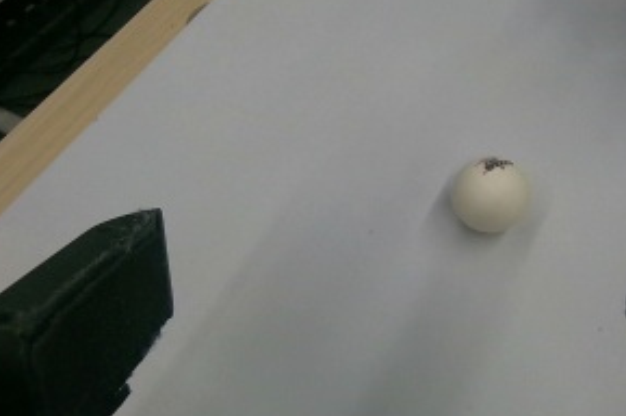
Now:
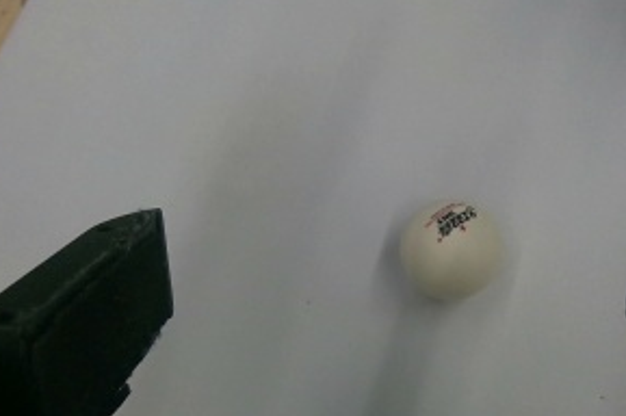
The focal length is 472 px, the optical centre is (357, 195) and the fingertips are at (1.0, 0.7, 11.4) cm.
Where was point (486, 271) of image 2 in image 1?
[516, 212]
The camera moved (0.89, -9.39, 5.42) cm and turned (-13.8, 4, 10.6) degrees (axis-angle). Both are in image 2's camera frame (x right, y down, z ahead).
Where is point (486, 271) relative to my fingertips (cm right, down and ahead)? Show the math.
Same point in image 1: (516, 212)
Lens distortion: small
Without the rotation = (516, 212) rotated by (13.8, -4, -10.6) degrees = (474, 71)
Parallax in y = 71 - 271 = -200 px
Pixels from centre = 71 - 195 = -124 px
Depth = (focal length * move down - pixels from centre * move ahead) / parallax = (472 * (-9.39) - (-124) * 5.42) / (-200) = (-4432.08 - (-672.08)) / (-200) = -3760 / (-200) = 18.8 cm
Right of the camera = (x - centre x) * depth / focal length = (486 - 357) * 18.8 / 472 = 5.1 cm
Down from the camera = (y - centre y) * depth / focal length = (271 - 195) * 18.8 / 472 = 3.0 cm
From the fingertips = (right, down, depth) - fingertips = (5.1, 3.0, 18.8) - (1.0, 0.7, 11.4) = (4.1, 2.3, 7.4) cm
Between the fingers? no
